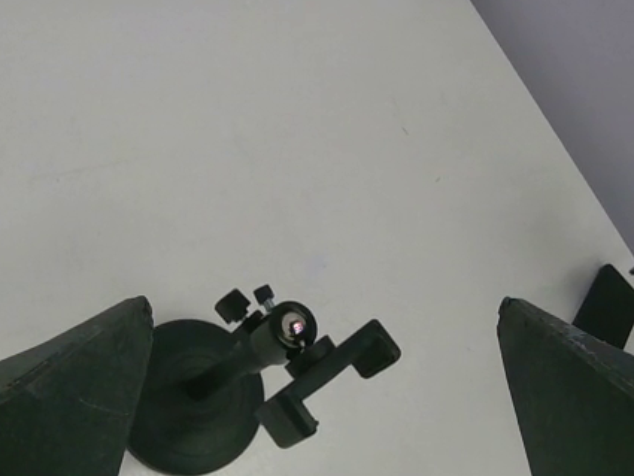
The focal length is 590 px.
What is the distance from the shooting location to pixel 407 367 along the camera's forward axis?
536mm

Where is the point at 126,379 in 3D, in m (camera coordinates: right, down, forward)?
(-0.042, 0.032, 0.131)

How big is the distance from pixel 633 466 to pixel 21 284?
41.4cm

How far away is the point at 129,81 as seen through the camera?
52.6 cm

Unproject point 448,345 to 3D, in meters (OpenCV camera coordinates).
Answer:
(0.129, 0.105, 0.570)

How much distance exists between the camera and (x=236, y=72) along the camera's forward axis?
0.59m

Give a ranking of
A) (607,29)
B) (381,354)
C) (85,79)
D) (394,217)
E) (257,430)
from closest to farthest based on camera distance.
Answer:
1. (381,354)
2. (257,430)
3. (85,79)
4. (394,217)
5. (607,29)

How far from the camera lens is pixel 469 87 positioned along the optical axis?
30.74 inches

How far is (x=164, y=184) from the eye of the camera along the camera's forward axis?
49.9 centimetres

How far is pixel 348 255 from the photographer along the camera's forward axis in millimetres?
558

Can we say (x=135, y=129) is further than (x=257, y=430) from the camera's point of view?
Yes

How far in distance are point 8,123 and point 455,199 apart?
0.45m

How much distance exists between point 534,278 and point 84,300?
1.612 feet

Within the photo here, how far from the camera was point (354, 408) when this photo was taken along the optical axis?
492mm

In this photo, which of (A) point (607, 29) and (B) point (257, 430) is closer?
(B) point (257, 430)

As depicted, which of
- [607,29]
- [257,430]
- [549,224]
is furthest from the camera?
[607,29]

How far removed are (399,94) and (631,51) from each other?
13.76 inches

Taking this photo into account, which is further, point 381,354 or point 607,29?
point 607,29

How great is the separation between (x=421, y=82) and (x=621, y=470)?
0.69 meters

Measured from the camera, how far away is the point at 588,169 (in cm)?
86.9

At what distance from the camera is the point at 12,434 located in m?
0.09

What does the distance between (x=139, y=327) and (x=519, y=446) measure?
51.4cm

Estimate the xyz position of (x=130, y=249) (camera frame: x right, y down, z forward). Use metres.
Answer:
(-0.145, 0.009, 0.459)
